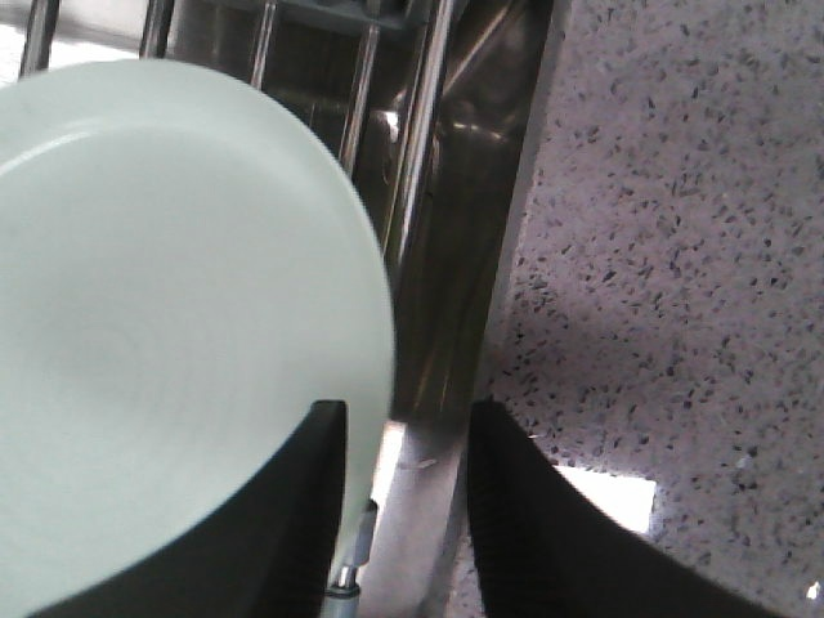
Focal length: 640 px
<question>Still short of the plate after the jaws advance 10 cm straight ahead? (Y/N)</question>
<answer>N</answer>
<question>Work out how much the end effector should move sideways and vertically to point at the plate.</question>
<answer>left 5.9 cm; up 1.1 cm</answer>
